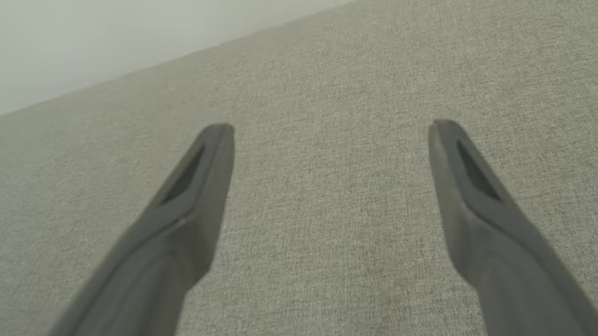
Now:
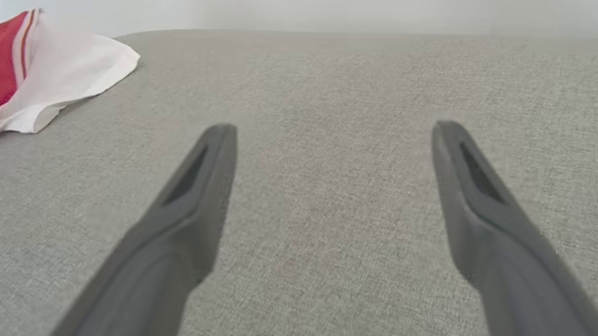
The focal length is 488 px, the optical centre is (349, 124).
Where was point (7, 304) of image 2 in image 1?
out of view
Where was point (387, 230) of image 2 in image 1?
[134, 211]
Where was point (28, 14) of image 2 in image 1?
out of view
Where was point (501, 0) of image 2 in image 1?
[250, 8]
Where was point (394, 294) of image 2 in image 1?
hidden
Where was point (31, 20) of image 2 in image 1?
out of view
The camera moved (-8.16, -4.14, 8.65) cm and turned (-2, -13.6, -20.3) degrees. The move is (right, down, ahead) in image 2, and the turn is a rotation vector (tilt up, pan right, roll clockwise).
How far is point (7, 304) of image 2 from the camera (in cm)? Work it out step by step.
In image 1: out of view, so can't triangulate
Estimated depth ≈ 24.3 cm
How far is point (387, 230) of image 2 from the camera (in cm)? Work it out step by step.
In image 1: (134, 211)
Lens distortion: small
Without the rotation = (134, 211) rotated by (2, 13.6, 20.3) degrees = (248, 134)
Shift in x = 248 − 387 = -139 px
Pixels from centre = 248 − 349 = -101 px
Depth = (focal length × move right − pixels from centre × move ahead) ÷ shift = (488 × (-8.16) − (-101) × 8.65) ÷ (-139) = (-3982.08 − (-873.65)) ÷ (-139) = -3108.43 ÷ (-139) = 22.4 cm
